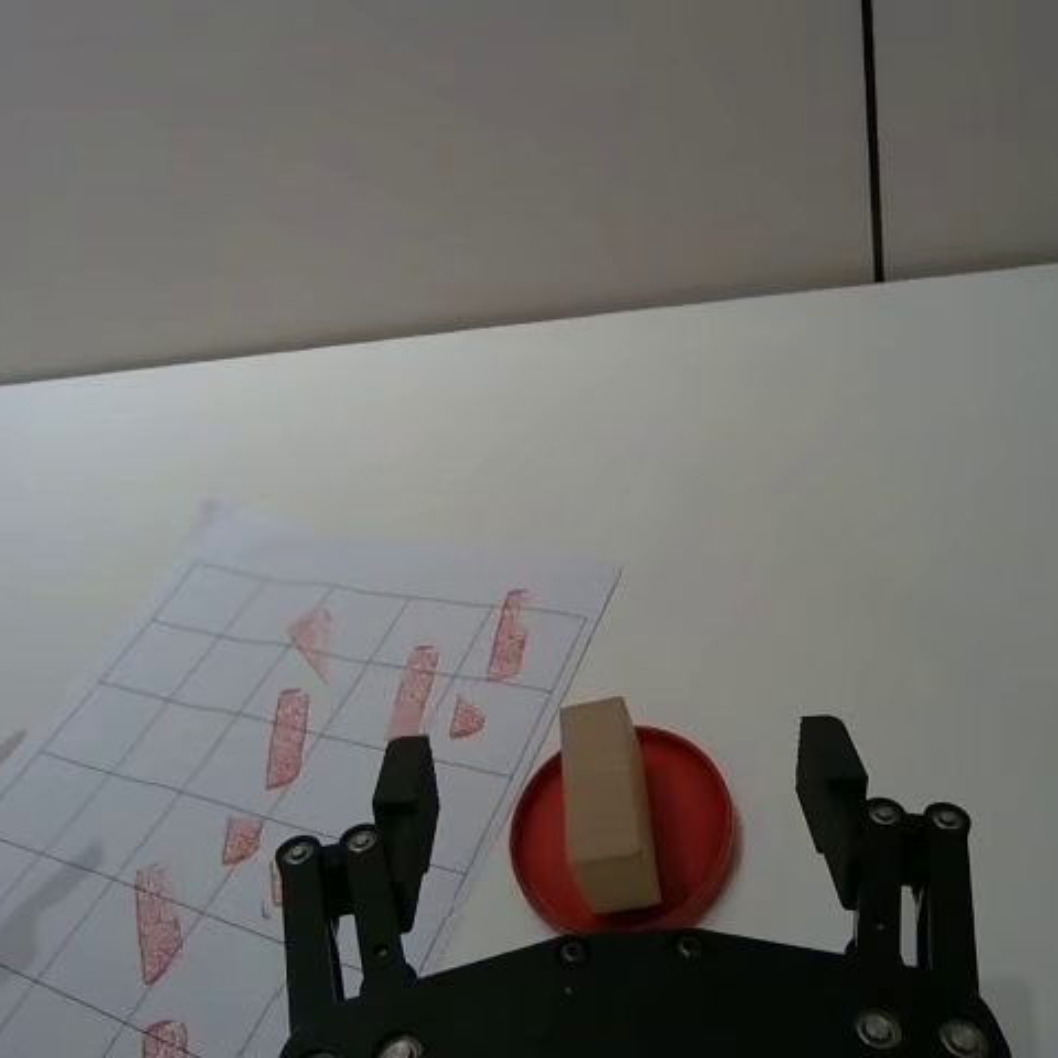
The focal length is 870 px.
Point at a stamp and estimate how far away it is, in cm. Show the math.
Pixel: (605, 803)
Opposite edges: (591, 702), (618, 912)
Span in the image = √((618 − 591)² + (912 − 702)²) = 212 px
True span ≈ 5.3 cm
Depth = focal length × true span ÷ span in the image = 870 × 5.3 ÷ 212 = 21.8 cm
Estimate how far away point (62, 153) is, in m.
0.469
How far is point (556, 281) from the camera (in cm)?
44.3
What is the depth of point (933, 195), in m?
0.365
